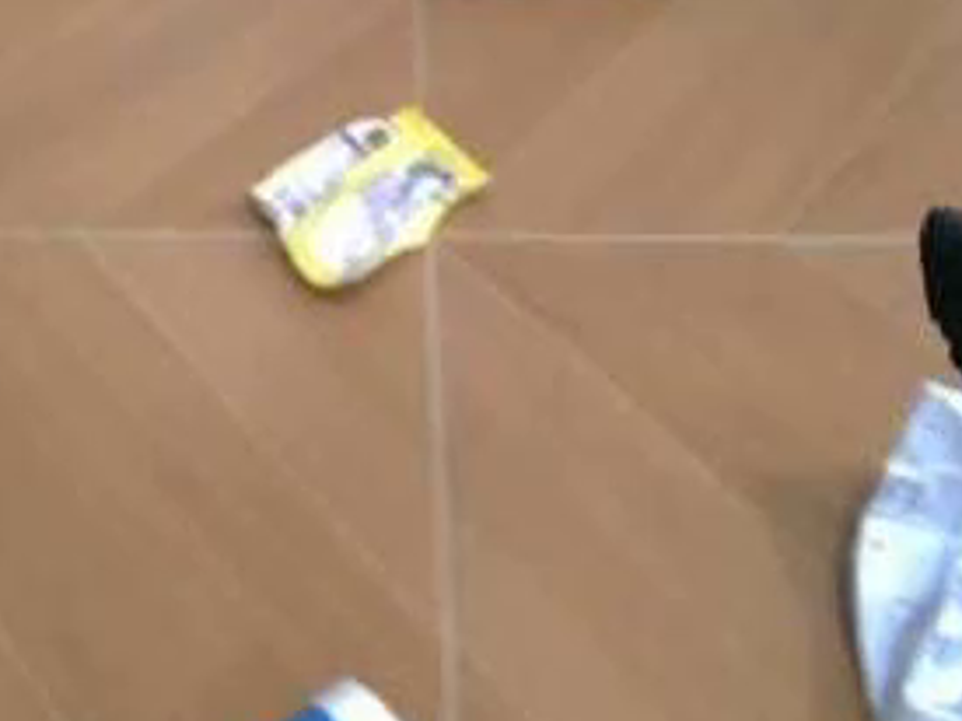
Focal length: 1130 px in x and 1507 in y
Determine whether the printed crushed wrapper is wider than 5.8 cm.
Yep
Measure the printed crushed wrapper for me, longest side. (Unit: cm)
11.7 cm
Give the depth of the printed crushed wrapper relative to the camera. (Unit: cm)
66.5 cm
